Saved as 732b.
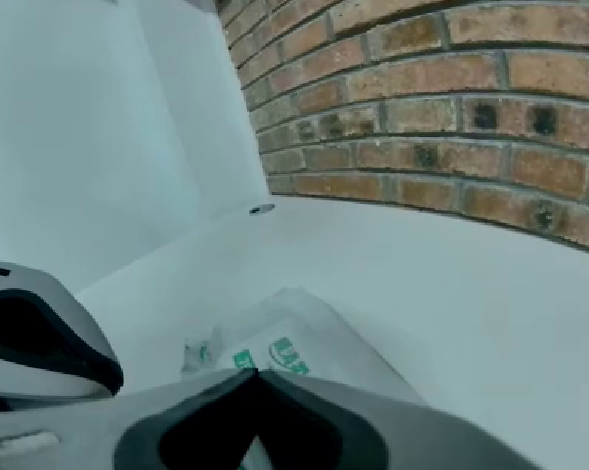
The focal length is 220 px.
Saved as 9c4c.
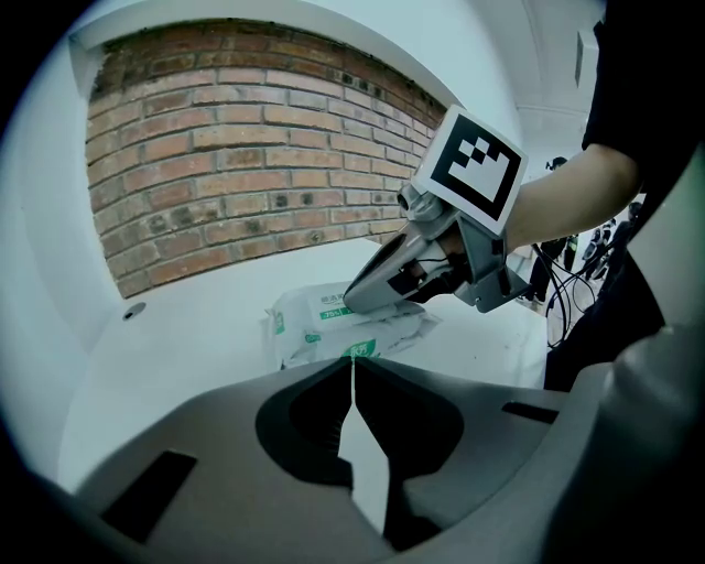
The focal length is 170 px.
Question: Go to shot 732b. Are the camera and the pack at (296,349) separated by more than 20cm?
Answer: no

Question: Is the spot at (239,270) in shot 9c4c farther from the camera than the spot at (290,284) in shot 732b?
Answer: yes

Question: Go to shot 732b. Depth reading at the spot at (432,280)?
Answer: 22.5cm

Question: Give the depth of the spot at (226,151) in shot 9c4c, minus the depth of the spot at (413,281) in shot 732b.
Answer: 4.8cm

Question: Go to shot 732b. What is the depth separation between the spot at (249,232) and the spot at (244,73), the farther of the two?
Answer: 6.9cm

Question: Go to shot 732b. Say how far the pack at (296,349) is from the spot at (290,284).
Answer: 13.6cm

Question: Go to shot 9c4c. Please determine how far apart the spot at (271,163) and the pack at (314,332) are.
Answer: 44.4cm

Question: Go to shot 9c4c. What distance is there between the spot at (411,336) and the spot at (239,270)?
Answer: 41.3cm

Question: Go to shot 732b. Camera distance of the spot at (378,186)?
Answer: 41.4cm

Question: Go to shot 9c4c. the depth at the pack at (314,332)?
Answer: 15.4cm

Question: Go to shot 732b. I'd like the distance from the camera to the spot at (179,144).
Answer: 47.9cm

